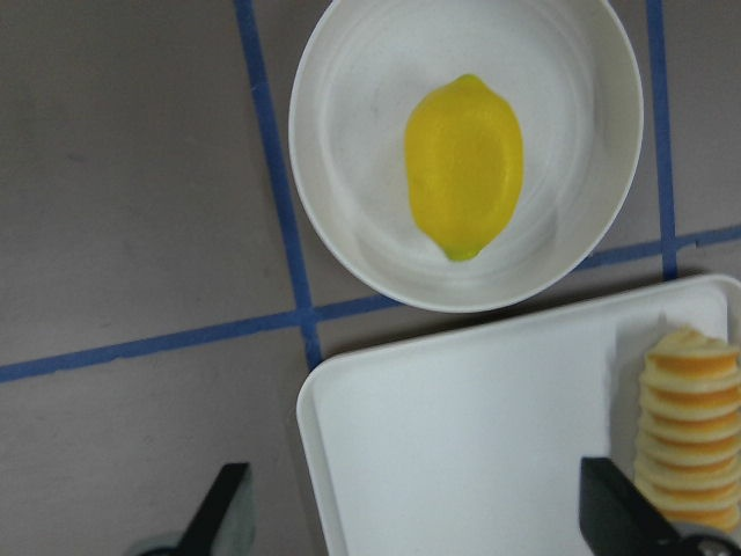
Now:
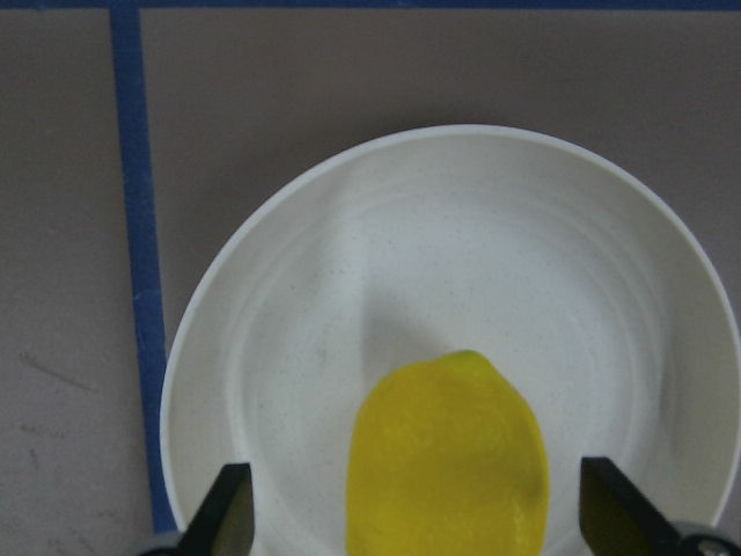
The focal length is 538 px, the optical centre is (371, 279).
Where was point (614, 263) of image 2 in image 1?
[554, 24]
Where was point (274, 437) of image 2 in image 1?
[352, 169]
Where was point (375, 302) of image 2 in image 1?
[404, 72]
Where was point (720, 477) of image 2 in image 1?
[632, 152]
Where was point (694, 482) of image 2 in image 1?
[618, 161]
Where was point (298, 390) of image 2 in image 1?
[363, 137]
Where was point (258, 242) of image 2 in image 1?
[330, 31]
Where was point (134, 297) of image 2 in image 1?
[251, 88]
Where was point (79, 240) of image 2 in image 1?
[212, 53]
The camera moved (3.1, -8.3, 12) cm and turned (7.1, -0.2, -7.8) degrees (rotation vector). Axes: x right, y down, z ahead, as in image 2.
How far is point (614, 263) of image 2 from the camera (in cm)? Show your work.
Same point in image 1: (554, 24)
Lens distortion: small
Corrected for the turn = (554, 24) rotated by (-7.1, 0.2, 7.8) degrees = (575, 127)
Disparity in y = 127 - 263 = -136 px
Pixels from centre = 127 - 279 = -152 px
Depth = (focal length * move down - pixels from centre * move ahead) / disparity = (538 * (-8.3) - (-152) * 12) / (-136) = (-4465.4 - (-1824)) / (-136) = -2641.4 / (-136) = 19.4 cm
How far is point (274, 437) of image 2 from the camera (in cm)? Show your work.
Same point in image 1: (352, 169)
Lens distortion: small
Corrected for the turn = (352, 169) rotated by (-7.1, 0.2, 7.8) degrees = (365, 235)
Disparity in y = 235 - 437 = -202 px
Pixels from centre = 235 - 279 = -44 px
Depth = (focal length * move down - pixels from centre * move ahead) / disparity = (538 * (-8.3) - (-44) * 12) / (-202) = (-4465.4 - (-528)) / (-202) = -3937.4 / (-202) = 19.5 cm
